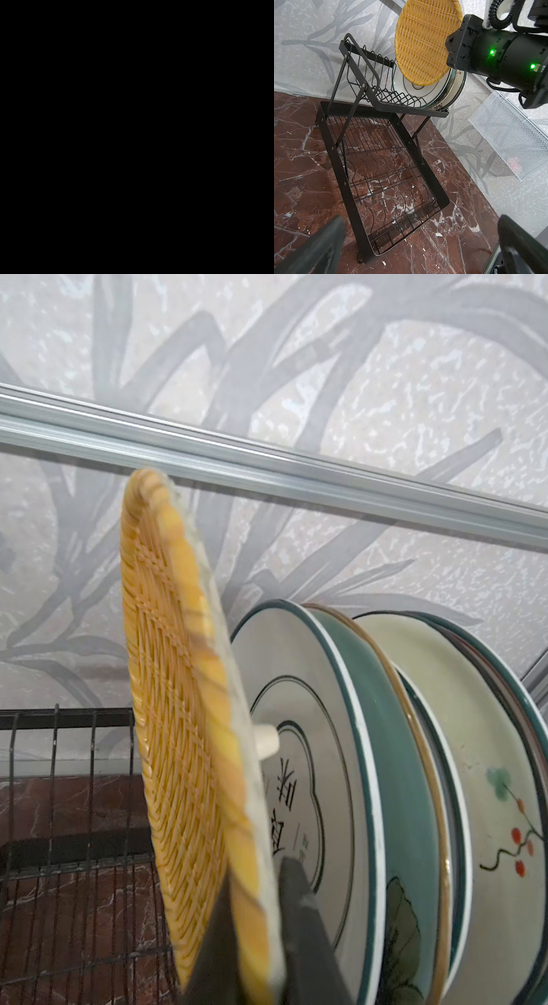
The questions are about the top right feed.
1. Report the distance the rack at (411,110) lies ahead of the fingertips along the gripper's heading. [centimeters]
26.9
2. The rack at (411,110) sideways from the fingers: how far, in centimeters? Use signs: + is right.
-2.2
